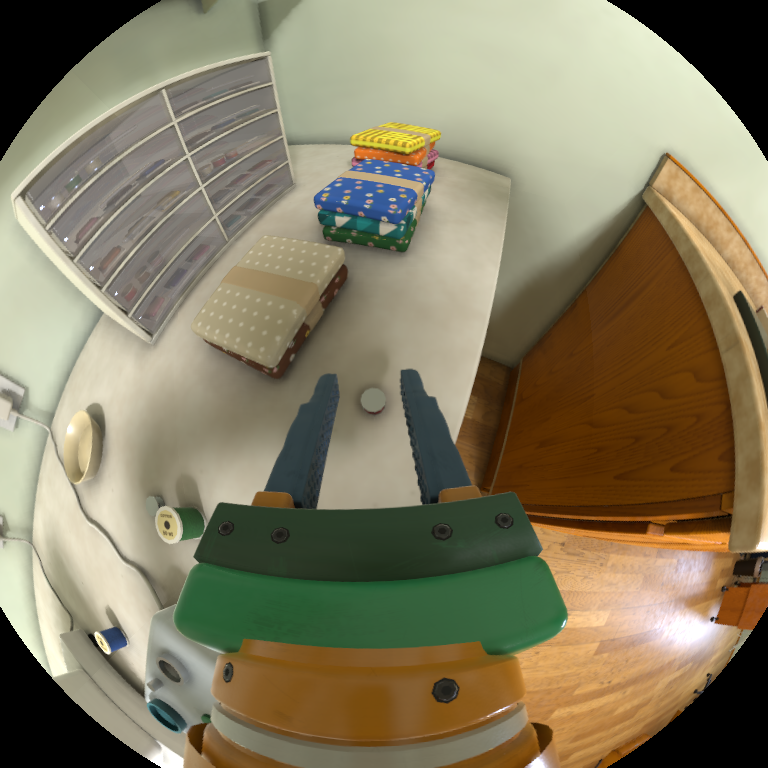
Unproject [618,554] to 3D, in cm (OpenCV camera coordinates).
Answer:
(112.5, 81.8, 73.6)

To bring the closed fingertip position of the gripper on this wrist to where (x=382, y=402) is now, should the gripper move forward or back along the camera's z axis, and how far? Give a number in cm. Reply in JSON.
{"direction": "forward", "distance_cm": 4.6}

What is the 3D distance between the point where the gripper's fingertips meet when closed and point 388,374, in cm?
7.0

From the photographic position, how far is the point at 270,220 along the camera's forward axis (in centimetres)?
33.0

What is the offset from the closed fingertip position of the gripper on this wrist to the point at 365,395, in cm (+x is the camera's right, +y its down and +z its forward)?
(-0.6, 1.0, 4.8)

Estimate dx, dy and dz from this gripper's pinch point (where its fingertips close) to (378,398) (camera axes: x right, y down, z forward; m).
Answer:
(0.005, 0.012, 0.047)

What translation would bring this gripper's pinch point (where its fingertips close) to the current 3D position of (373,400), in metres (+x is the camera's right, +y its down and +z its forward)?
(0.001, 0.014, 0.046)

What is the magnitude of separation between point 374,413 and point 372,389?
2.0 centimetres

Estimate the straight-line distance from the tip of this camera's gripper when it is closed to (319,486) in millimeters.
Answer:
82

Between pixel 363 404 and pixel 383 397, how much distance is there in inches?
0.67

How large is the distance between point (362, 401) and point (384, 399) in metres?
0.018

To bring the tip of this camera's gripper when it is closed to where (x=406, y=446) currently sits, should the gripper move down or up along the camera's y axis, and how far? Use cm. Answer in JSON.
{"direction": "down", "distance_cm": 5.1}

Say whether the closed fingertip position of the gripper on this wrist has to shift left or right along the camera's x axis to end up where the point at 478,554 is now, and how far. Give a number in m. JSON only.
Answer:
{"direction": "right", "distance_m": 0.029}

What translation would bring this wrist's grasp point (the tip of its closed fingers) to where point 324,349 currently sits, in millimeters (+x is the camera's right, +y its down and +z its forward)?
(-46, -32, 77)

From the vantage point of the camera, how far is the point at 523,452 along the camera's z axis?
2.223 ft

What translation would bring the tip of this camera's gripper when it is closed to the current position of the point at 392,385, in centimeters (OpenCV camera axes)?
(1.7, 0.2, 6.4)

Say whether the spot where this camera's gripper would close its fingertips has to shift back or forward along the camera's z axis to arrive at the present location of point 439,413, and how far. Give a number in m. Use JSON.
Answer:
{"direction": "back", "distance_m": 0.052}

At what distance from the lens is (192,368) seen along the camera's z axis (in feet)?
0.778

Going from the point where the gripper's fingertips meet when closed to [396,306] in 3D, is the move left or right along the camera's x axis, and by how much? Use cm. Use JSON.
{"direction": "right", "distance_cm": 2.2}

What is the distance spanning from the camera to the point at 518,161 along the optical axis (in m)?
0.379
